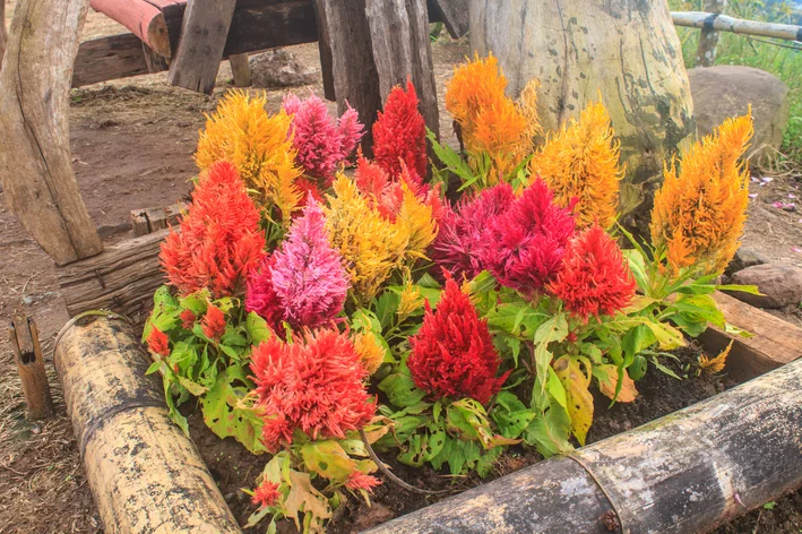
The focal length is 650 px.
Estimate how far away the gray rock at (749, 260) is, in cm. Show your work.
Edge pixels: (724, 274), (769, 259)
Physical size ≈ 24.3 cm
Size in the image = √((769 - 724)² + (274 - 259)²) = 47 px
Distance from the camera = focal length · physical size / size in the image = 650 · 24.3 / 47 = 336.1 cm
